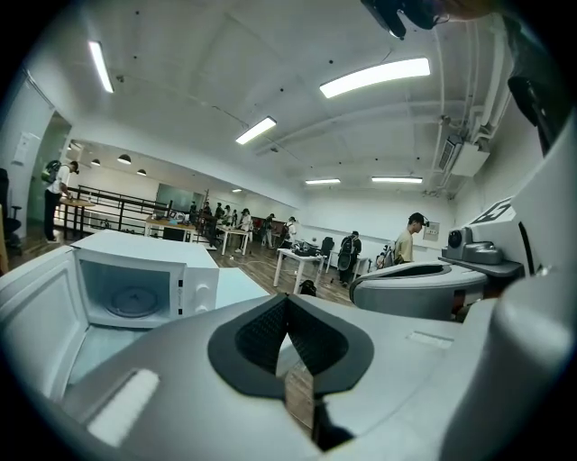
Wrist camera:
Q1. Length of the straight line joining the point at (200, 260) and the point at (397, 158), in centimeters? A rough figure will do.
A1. 415

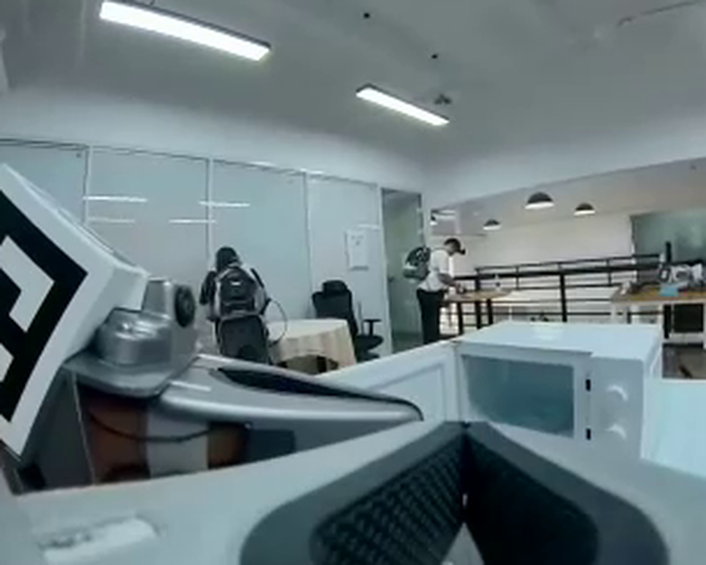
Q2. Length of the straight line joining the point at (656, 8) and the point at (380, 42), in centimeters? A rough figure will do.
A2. 285

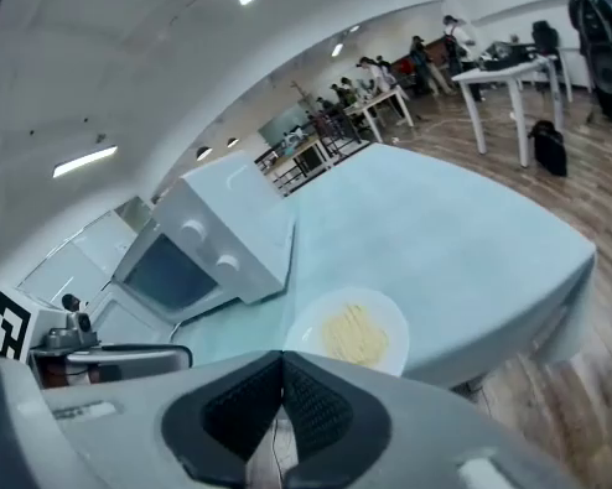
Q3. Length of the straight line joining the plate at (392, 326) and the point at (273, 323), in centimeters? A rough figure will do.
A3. 19

